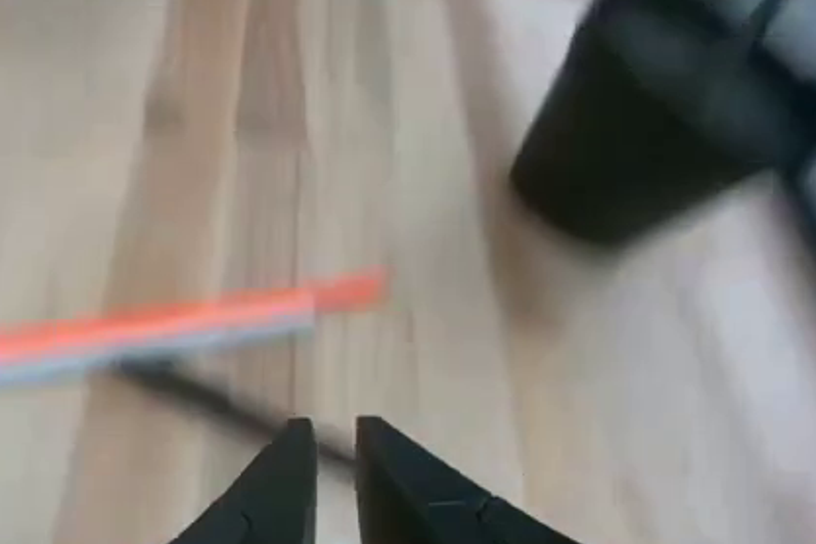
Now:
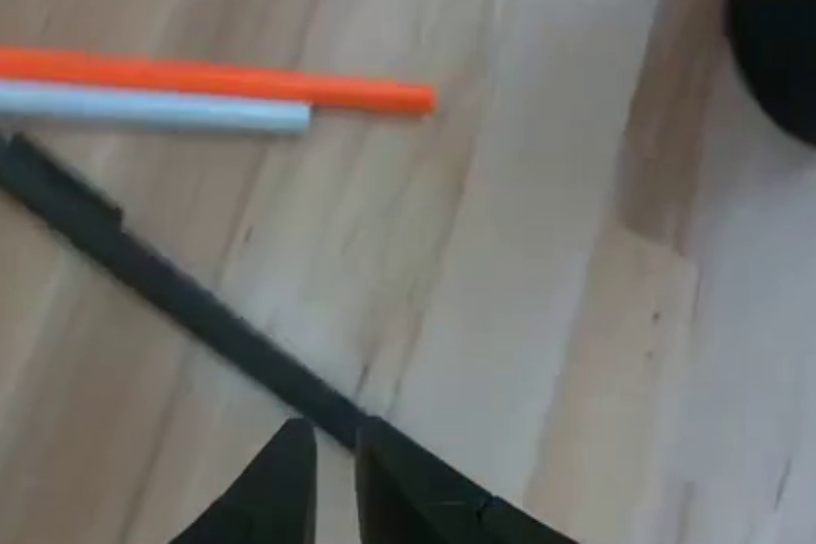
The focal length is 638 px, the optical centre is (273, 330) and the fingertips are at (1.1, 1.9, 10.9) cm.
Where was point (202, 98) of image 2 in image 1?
[251, 319]
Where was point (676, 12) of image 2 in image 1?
[486, 194]
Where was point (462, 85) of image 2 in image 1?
[390, 275]
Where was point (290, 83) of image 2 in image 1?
[296, 295]
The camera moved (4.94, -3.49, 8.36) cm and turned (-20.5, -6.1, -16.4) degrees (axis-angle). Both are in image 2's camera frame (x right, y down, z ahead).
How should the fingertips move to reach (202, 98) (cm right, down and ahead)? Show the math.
Same point in image 1: (251, 319)
Lens distortion: small
Without the rotation = (251, 319) rotated by (20.5, 6.1, 16.4) degrees = (359, 85)
Disparity in x = 359 - 202 = 157 px
Pixels from centre = 359 - 273 = 86 px
Depth = (focal length * move right - pixels from centre * move ahead) / disparity = (638 * 4.94 - 86 * 8.36) / 157 = (3151.72 - 718.96) / 157 = 2432.76 / 157 = 15.5 cm
Right of the camera = (x - centre x) * depth / focal length = (202 - 273) * 15.5 / 638 = -1.7 cm
Down from the camera = (y - centre y) * depth / focal length = (98 - 330) * 15.5 / 638 = -5.6 cm
From the fingertips = (right, down, depth) - fingertips = (-1.7, -5.6, 15.5) - (1.1, 1.9, 10.9) = (-2.8, -7.5, 4.6) cm
Would closing now pinch that exact spot? no
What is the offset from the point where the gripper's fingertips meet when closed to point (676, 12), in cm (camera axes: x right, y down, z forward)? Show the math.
Same point in image 1: (486, 194)
Lens distortion: small, but the parallax is too slight for a reliable depth
Depth ≈ 19.8 cm
Right of the camera ≈ 12.7 cm
Down from the camera ≈ -10.0 cm
From the fingertips = (right, down, depth) - fingertips = (12.7, -10.0, 19.8) - (1.1, 1.9, 10.9) = (11.6, -11.9, 8.9) cm
Would closing now pinch that exact spot? no
